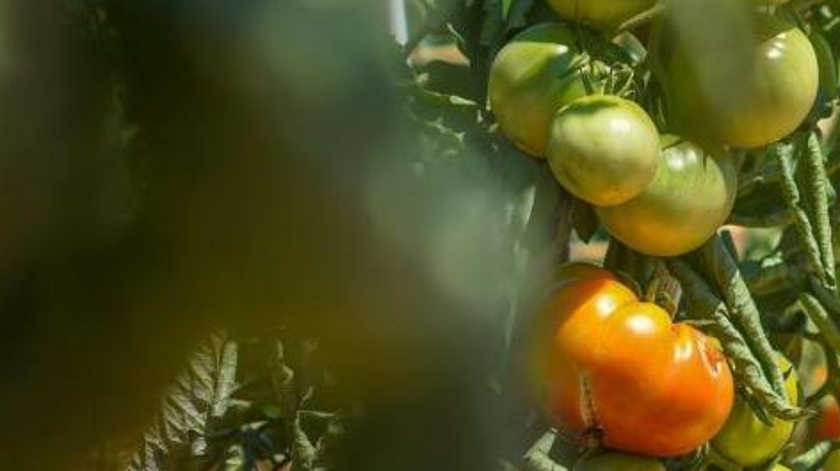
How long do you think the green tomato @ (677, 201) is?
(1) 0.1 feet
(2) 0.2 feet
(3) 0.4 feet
(2) 0.2 feet

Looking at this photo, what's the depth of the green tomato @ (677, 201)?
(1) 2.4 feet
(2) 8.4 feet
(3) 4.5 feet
(3) 4.5 feet

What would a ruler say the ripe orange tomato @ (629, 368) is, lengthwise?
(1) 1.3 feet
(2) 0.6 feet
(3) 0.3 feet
(3) 0.3 feet

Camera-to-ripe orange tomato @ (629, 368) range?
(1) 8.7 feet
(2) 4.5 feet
(2) 4.5 feet

